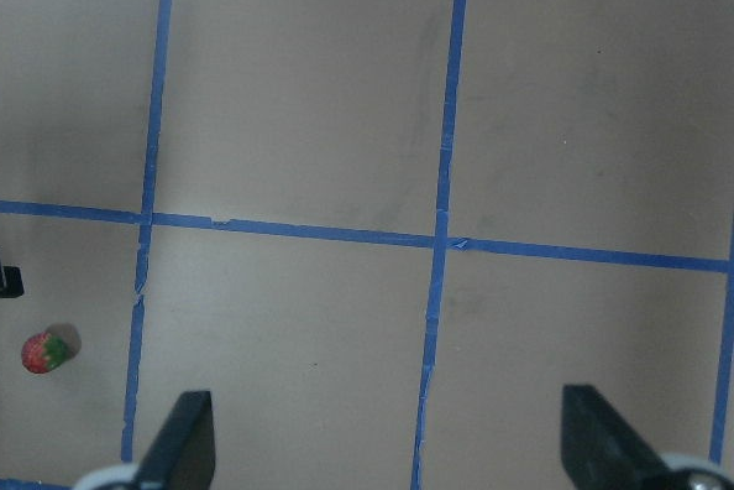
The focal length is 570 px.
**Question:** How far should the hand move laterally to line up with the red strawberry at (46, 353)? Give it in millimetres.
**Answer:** left 249

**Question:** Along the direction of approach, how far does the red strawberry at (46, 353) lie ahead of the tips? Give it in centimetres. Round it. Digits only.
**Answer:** 28

